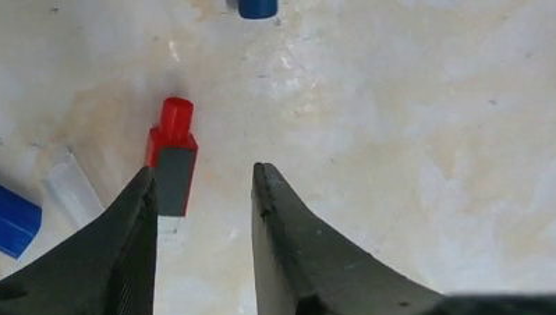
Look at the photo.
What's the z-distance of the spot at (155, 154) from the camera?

168 mm

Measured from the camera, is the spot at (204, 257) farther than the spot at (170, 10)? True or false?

true

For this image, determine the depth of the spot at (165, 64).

168 mm

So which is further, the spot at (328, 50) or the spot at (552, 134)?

the spot at (552, 134)

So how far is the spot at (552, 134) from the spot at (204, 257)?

128 mm

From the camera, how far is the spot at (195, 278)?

202 mm

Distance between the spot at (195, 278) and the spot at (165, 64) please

74 mm

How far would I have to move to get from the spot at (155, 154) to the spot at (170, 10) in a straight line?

40 mm

